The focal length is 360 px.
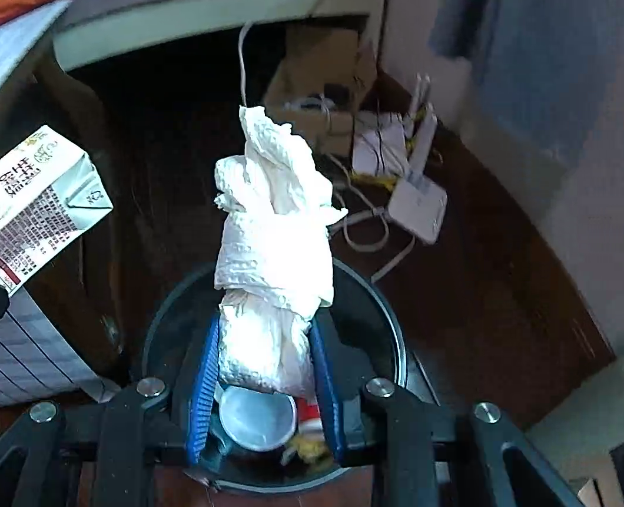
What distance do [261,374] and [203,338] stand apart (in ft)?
0.069

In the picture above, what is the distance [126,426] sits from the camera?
0.061 m

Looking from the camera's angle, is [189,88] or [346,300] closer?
[346,300]

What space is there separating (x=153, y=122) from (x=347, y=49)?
22.09 inches

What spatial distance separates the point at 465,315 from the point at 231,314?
0.580 metres

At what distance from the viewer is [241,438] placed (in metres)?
0.371

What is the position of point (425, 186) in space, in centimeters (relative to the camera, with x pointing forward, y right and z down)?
(70.8, 23.5, -13.1)

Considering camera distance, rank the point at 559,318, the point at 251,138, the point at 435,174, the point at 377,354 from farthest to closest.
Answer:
the point at 435,174, the point at 559,318, the point at 377,354, the point at 251,138

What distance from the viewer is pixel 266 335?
0.105 m

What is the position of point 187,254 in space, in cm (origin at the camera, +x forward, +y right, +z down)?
(64.1, -22.9, 0.3)

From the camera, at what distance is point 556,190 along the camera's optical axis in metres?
0.547

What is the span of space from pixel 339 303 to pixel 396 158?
491 mm

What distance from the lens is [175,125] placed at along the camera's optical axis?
2.853 ft

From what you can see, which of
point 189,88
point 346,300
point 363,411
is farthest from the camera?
point 189,88

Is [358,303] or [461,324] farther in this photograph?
[461,324]

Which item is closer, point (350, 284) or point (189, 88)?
point (350, 284)

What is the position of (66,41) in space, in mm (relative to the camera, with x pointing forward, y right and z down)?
(518, -492, -433)

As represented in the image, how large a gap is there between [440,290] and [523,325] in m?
0.186

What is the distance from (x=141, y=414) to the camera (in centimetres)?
6.5

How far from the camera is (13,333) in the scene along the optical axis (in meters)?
0.262

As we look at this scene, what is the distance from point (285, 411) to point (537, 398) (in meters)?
0.450

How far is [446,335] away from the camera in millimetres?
575

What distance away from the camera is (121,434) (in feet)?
0.191
